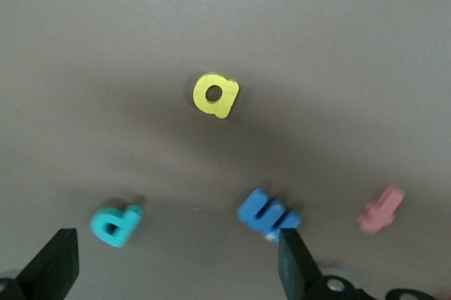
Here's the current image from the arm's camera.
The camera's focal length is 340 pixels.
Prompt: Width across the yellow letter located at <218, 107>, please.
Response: 2.6 cm wide.

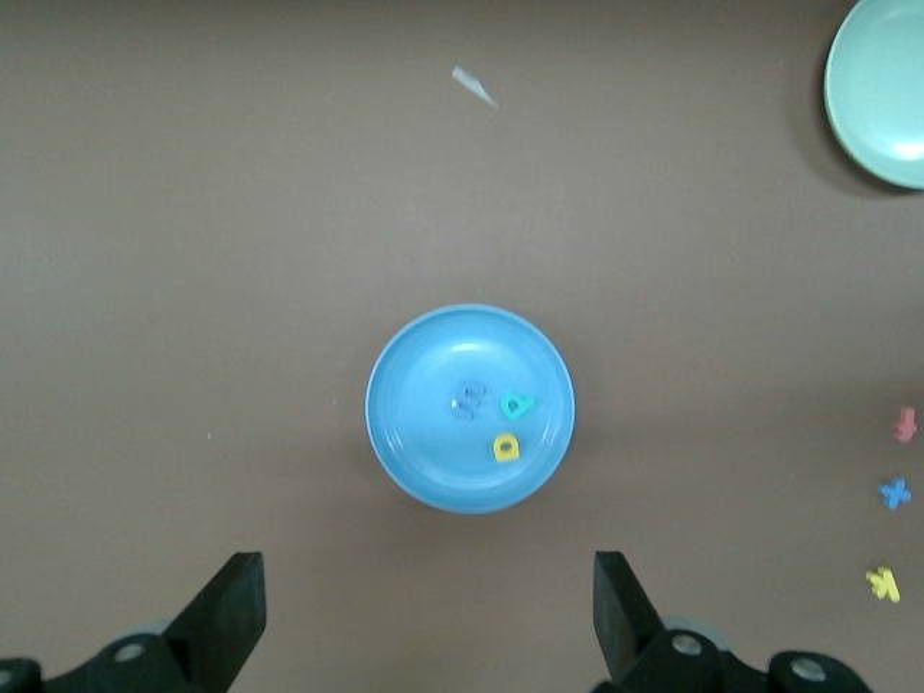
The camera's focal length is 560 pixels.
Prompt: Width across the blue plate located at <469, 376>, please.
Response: 19.5 cm wide.

